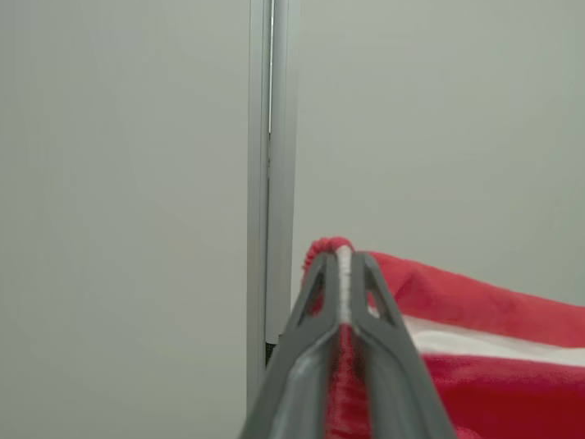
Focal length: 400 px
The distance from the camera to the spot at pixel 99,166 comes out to 54.0 centimetres.
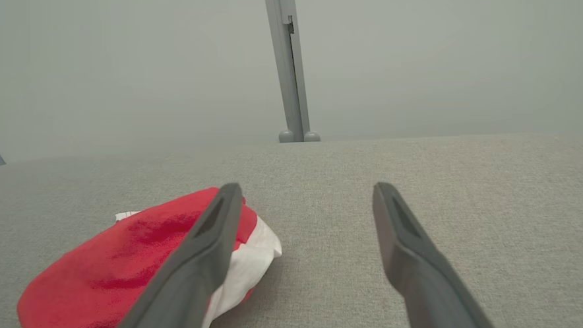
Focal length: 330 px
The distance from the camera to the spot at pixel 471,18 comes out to 58.8 centimetres.
